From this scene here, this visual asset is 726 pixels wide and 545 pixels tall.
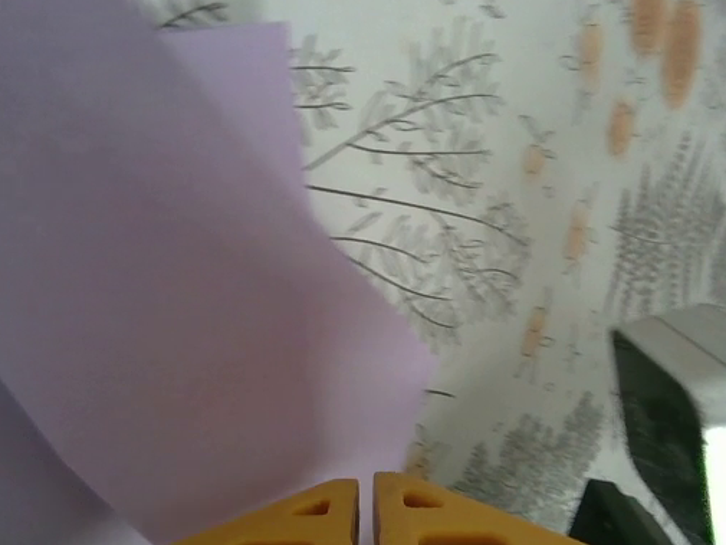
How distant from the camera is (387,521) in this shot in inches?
2.85

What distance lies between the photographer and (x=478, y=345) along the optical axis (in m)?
0.159

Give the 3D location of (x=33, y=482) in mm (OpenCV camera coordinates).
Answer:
(-47, 30, 79)

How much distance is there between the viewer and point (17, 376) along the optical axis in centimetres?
7.4

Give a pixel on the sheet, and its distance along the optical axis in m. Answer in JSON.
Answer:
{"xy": [115, 278], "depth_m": 0.081}

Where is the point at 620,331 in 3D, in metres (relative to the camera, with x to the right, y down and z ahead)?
(0.060, 0.014, 0.132)

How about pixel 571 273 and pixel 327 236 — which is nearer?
pixel 327 236

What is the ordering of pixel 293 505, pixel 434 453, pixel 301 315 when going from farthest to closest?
pixel 434 453 → pixel 301 315 → pixel 293 505

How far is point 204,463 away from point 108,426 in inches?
0.80

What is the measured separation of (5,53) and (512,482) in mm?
186

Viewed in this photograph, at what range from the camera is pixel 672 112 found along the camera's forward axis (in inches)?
9.00

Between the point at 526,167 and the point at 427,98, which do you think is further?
the point at 526,167

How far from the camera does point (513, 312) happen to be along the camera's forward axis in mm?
169

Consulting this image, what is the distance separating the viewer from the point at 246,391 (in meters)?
0.102

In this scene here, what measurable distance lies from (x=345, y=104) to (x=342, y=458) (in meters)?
0.075

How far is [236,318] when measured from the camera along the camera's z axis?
0.321ft

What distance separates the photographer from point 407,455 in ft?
0.474

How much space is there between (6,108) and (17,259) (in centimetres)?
1.9
